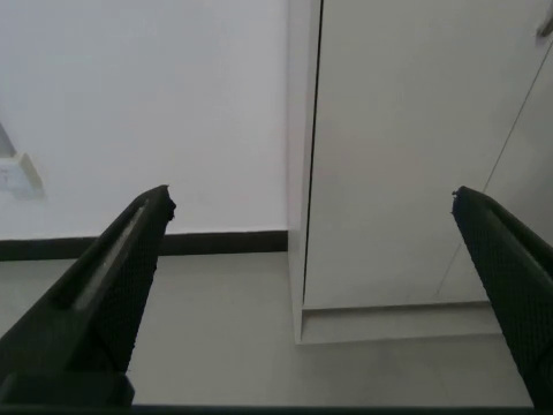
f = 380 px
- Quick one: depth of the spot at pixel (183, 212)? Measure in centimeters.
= 72.9
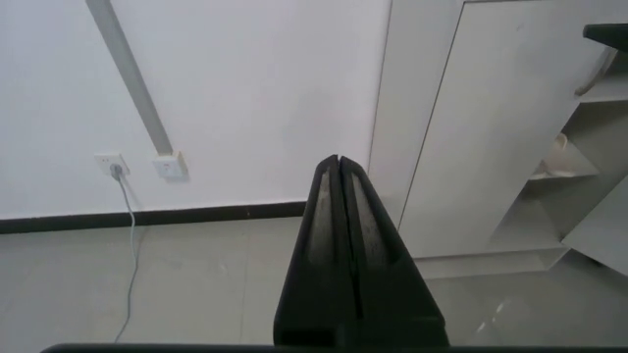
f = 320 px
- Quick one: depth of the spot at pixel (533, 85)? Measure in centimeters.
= 41.2
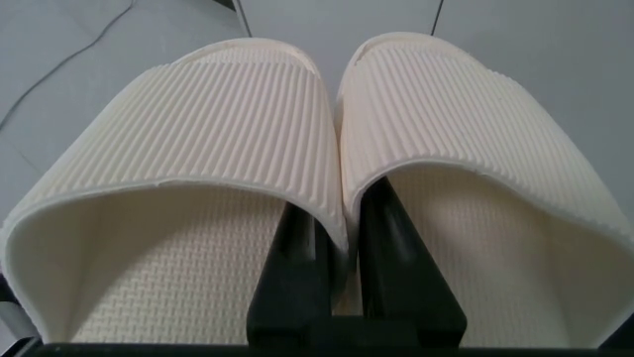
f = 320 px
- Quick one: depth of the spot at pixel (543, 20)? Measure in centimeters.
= 33.5
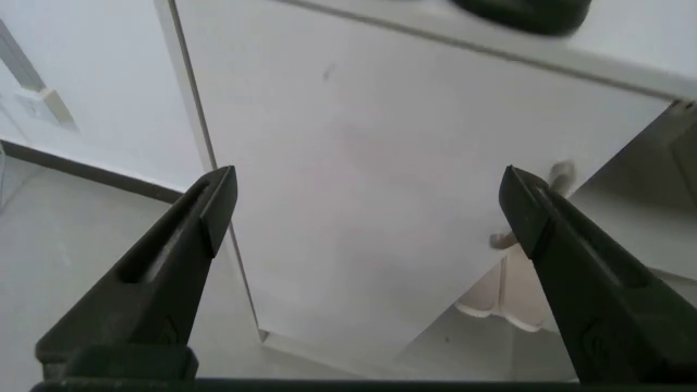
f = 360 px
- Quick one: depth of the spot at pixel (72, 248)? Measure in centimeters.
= 76.7
